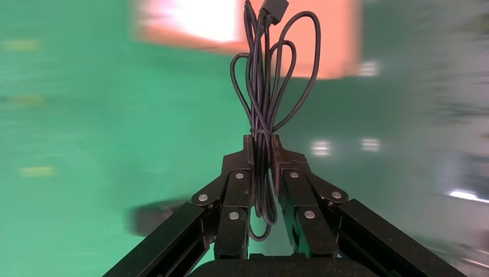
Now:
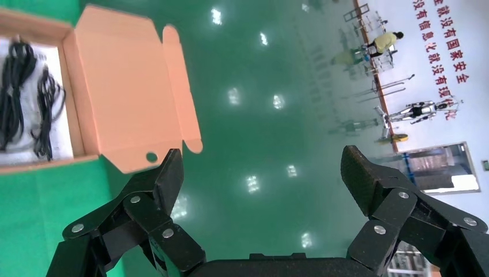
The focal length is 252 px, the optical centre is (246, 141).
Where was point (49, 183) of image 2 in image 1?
[210, 62]
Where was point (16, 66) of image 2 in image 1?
out of view
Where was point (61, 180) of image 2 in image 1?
[219, 63]
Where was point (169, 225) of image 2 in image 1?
on the gripper
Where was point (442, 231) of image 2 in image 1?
on the gripper
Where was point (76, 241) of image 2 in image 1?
on the gripper
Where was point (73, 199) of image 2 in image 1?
[226, 85]
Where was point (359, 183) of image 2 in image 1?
on the gripper
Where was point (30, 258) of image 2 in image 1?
[187, 129]
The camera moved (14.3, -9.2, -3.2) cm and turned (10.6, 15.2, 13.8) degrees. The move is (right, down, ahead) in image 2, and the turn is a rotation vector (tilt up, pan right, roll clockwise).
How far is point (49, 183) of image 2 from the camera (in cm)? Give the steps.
Match in image 1: (210, 62)
Lens distortion: small
Without the rotation = (210, 62) rotated by (-10.6, -15.2, -13.8) degrees = (127, 126)
Parallax in x = 127 − 49 = 78 px
Pixels from centre = 127 − 246 = -119 px
Depth = (focal length × move right − pixels from centre × move ahead) / parallax = (252 × 14.3 − (-119) × (-3.2)) / 78 = (3603.6 − 380.8) / 78 = 3222.8 / 78 = 41.3 cm
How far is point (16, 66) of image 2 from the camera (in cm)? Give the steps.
Match in image 1: out of view, so can't triangulate
Depth by eye ≈ 40.2 cm
